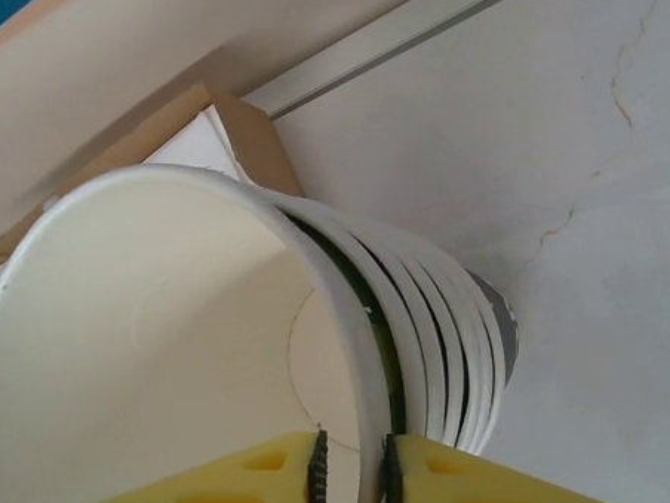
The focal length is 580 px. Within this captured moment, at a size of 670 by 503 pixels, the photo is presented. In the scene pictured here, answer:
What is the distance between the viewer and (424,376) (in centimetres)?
11.0

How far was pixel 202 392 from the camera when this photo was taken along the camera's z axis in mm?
153

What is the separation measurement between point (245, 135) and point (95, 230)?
0.201 metres

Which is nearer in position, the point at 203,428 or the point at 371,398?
the point at 371,398

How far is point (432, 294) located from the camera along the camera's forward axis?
0.131 meters

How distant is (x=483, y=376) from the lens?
0.539 feet

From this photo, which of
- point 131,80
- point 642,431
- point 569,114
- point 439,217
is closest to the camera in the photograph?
point 642,431

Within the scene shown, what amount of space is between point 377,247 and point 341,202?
193mm

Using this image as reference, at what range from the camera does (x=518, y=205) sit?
27.5cm

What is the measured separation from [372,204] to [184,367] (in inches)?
7.00

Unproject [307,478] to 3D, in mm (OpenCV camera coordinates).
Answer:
(-4, 29, 75)

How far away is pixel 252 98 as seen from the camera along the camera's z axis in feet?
1.156

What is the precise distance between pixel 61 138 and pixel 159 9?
0.408ft

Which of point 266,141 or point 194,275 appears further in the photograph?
point 266,141

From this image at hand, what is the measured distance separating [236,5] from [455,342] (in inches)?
8.65

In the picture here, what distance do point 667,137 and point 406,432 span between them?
0.217 metres

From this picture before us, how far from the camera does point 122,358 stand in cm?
13.7

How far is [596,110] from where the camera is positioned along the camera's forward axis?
0.262 meters

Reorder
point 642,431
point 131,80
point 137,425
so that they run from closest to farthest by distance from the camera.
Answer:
1. point 137,425
2. point 642,431
3. point 131,80

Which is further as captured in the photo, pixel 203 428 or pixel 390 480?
pixel 203 428

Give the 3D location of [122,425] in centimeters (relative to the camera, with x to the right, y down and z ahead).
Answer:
(-5.0, 4.1, 13.7)

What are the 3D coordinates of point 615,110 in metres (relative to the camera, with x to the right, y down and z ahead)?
(0.127, -0.063, 0.258)

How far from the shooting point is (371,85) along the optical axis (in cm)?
31.3
